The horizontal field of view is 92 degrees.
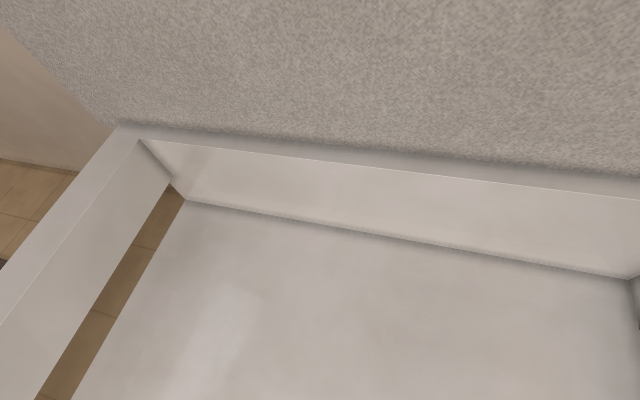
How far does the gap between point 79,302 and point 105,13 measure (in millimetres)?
754

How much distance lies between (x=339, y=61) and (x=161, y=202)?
137.6 centimetres

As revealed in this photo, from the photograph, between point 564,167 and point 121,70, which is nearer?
point 564,167

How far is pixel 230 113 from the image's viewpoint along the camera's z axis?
84.8cm

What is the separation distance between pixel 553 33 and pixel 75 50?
41.51 inches

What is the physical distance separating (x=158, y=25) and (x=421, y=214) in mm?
803

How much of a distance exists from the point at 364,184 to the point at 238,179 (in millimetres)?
432

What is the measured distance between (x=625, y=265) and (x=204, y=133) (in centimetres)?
124.5

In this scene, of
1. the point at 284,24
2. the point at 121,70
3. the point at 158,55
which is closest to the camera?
the point at 284,24

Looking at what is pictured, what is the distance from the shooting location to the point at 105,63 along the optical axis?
81.5cm

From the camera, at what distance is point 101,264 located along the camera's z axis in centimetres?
92.1

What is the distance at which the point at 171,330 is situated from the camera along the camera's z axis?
1.02m

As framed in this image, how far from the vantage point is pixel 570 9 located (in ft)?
1.46

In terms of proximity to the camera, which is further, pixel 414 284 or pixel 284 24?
pixel 414 284

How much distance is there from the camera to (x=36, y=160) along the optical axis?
1.90 metres

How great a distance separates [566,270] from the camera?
936 mm

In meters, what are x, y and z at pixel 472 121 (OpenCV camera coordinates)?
(0.322, -0.166, 0.654)

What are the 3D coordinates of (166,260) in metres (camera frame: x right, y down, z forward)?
(-0.578, 0.228, 1.167)

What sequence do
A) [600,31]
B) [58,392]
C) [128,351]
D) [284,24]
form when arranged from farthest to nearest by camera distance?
[58,392]
[128,351]
[284,24]
[600,31]

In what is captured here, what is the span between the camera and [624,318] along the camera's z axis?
2.785ft

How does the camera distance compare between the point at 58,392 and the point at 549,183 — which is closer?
the point at 549,183

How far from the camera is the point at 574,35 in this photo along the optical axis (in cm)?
47.1

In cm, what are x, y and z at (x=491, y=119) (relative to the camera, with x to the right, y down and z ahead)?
(35.3, -16.5, 63.7)
